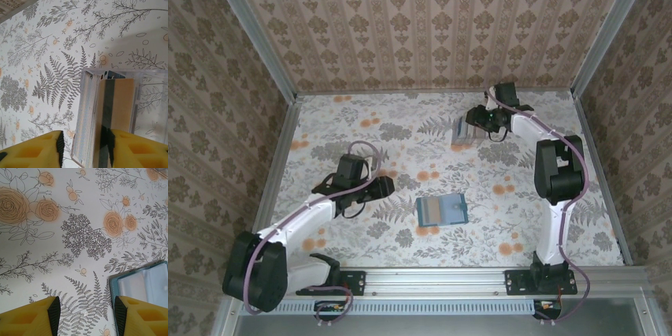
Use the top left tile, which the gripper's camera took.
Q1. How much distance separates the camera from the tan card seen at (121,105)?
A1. It's roughly 4.1 inches from the lens.

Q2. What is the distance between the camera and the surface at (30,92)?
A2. About 11.1 inches.

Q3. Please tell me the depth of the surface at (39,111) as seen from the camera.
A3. Depth: 10.3 inches.

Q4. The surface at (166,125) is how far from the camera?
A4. The camera is 5.5 inches from the surface at (166,125).

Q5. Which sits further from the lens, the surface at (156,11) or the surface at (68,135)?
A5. That would be the surface at (68,135).

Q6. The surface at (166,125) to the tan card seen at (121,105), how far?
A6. approx 2.9 inches

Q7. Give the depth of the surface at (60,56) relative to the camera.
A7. 9.3 inches from the camera.

